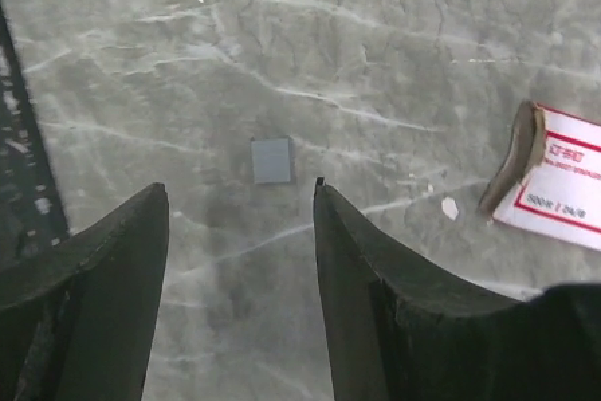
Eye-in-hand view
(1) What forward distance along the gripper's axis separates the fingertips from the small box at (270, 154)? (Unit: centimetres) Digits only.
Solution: 2.5
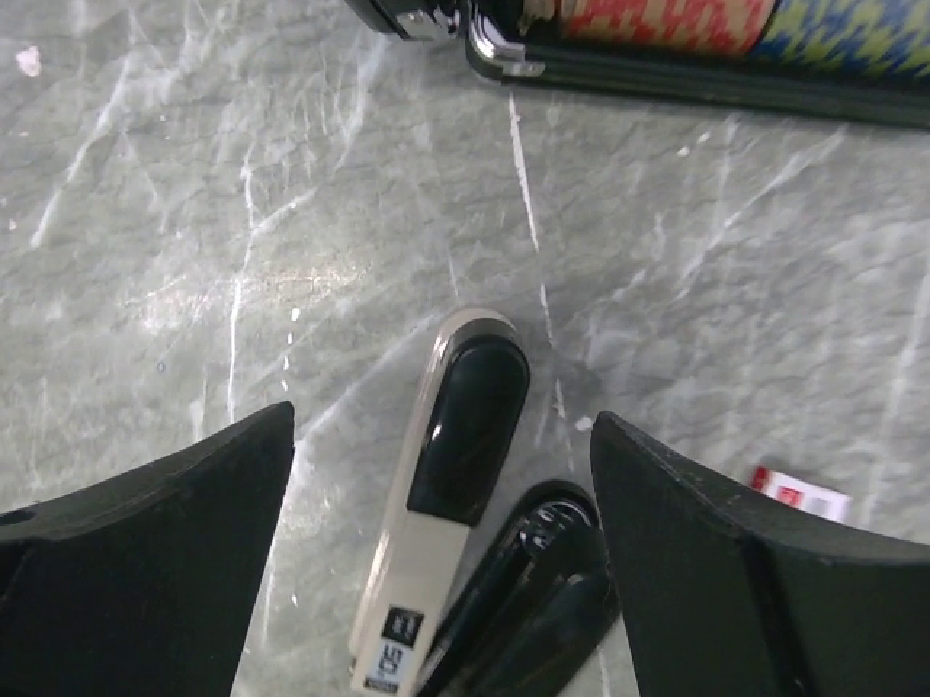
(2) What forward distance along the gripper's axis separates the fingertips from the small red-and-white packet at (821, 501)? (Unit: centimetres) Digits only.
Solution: 2.5
